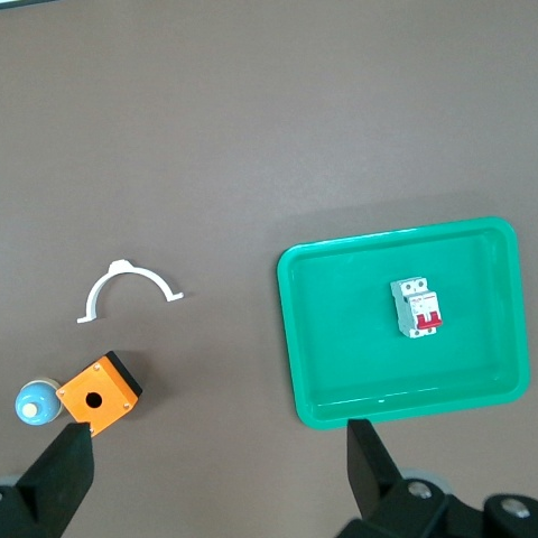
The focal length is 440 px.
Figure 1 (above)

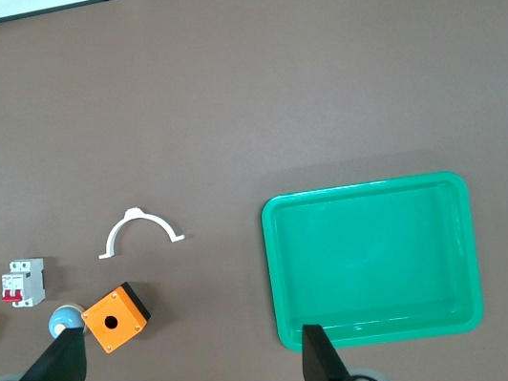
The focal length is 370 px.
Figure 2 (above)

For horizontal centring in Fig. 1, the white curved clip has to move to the right.
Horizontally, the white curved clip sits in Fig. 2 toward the left.
